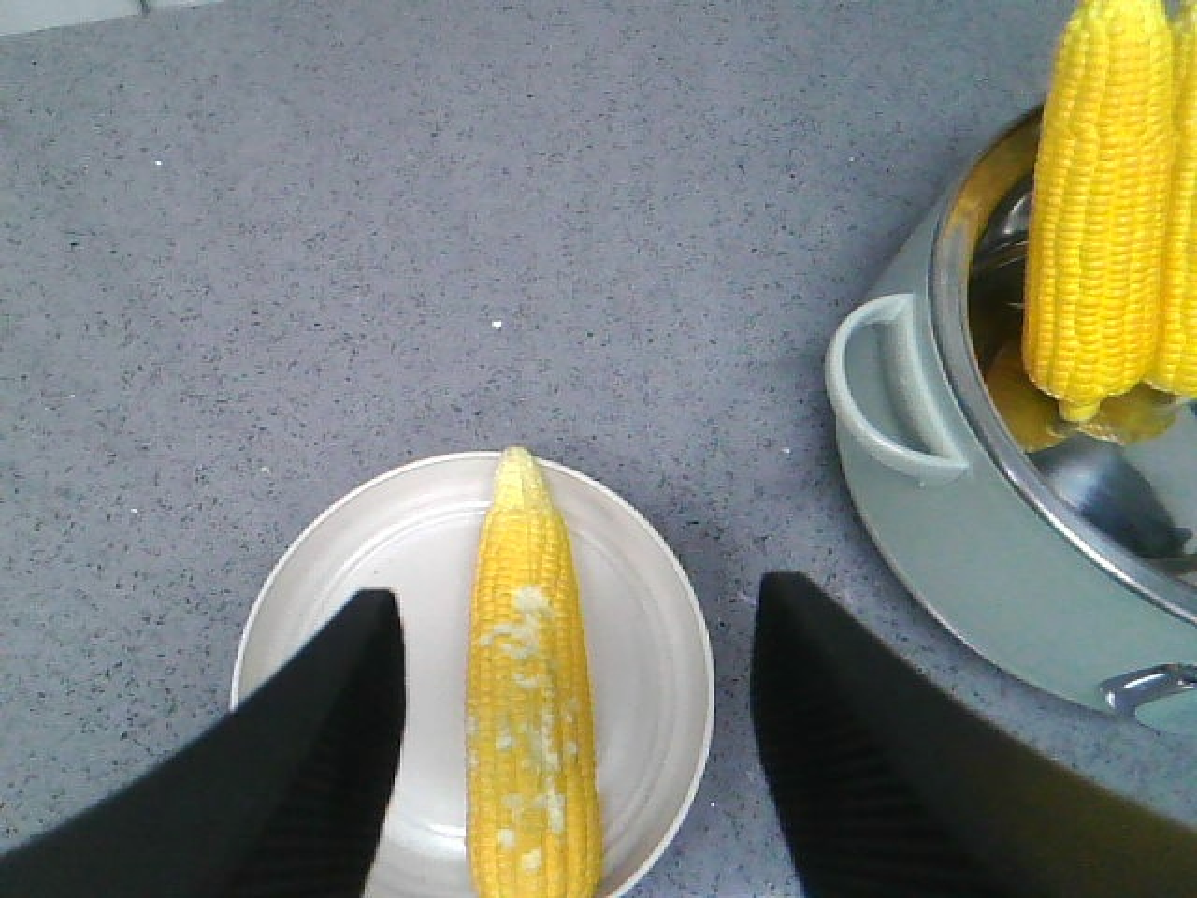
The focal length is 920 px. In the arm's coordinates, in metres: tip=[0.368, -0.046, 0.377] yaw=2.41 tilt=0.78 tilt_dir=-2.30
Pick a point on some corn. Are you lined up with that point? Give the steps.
Corn: pixel (533, 827)
Spot straight below the gripper: (563, 745)
Gap right in the picture ~ -0.010 m
Gap up in the picture ~ -0.028 m
Picture right, in the arm's axes = (cos(yaw), sin(yaw)) = (cos(2.41), sin(2.41)) = (-0.744, 0.668)
Picture up, in the arm's axes = (-sin(yaw), cos(yaw)) = (-0.668, -0.744)
Move = gap right * picture right + gap up * picture up = -0.010 * (-0.744, 0.668) + (-0.028) * (-0.668, -0.744) = (0.026, 0.014) m
Goal = tip + move = (0.368, -0.046) + (0.026, 0.014) = (0.394, -0.032) m
Length of the move = sqrt(0.026**2 + 0.014**2) = 0.030 m
Lined up (within 0.02 m)? 0.030 >= 0.02, so no
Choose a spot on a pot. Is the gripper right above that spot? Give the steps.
Pot: pixel (1050, 552)
Spot straight below the gripper: (563, 745)
Gap right in the picture ~ 0.161 m
Gap up in the picture ~ 0.057 m
Picture right, in the arm's axes = (cos(yaw), sin(yaw)) = (cos(2.41), sin(2.41)) = (-0.744, 0.668)
Picture up, in the arm's axes = (-sin(yaw), cos(yaw)) = (-0.668, -0.744)
Move = gap right * picture right + gap up * picture up = 0.161 * (-0.744, 0.668) + 0.057 * (-0.668, -0.744) = (-0.158, 0.065) m
Goal = tip + move = (0.368, -0.046) + (-0.158, 0.065) = (0.210, 0.019) m
Length of the move = sqrt((-0.158)**2 + 0.065**2) = 0.171 m
Lined up (within 0.02 m)? 0.171 >= 0.02, so no
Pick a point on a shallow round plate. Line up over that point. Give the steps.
Shallow round plate: pixel (401, 534)
Spot straight below the gripper: (563, 745)
Gap right in the picture ~ -0.074 m
Gap up in the picture ~ 0.091 m
Picture right, in the arm's axes = (cos(yaw), sin(yaw)) = (cos(2.41), sin(2.41)) = (-0.744, 0.668)
Picture up, in the arm's axes = (-sin(yaw), cos(yaw)) = (-0.668, -0.744)
Move = gap right * picture right + gap up * picture up = -0.074 * (-0.744, 0.668) + 0.091 * (-0.668, -0.744) = (-0.006, -0.117) m
Goal = tip + move = (0.368, -0.046) + (-0.006, -0.117) = (0.362, -0.163) m
Length of the move = sqrt((-0.006)**2 + (-0.117)**2) = 0.117 m
Lined up before moving (within 0.02 m)? 0.117 >= 0.02, so no
